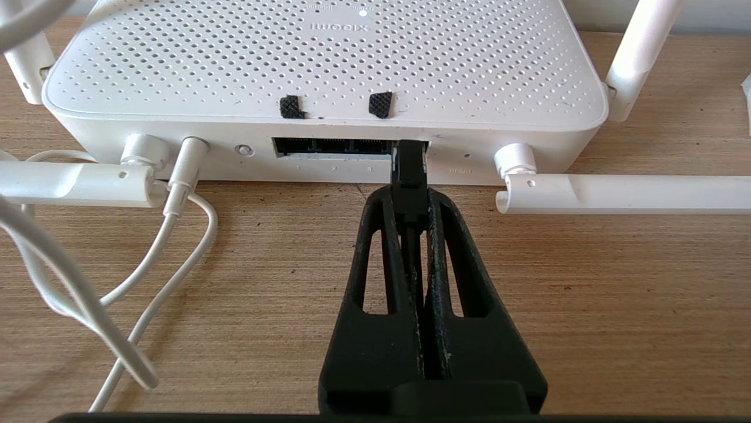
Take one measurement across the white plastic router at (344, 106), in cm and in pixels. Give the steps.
True span: about 21.7 cm
Edges: (46, 106), (631, 106)
Apparent span = 631 - 46 = 585 px
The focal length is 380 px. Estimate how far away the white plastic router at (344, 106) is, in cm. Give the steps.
Depth = focal length * true span / apparent span = 380 * 21.7 / 585 = 14.1 cm
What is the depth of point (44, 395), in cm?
11.2
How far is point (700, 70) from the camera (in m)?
0.203
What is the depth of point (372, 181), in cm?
15.4
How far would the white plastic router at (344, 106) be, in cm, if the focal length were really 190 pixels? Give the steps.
Depth = focal length * true span / apparent span = 190 * 21.7 / 585 = 7.0 cm
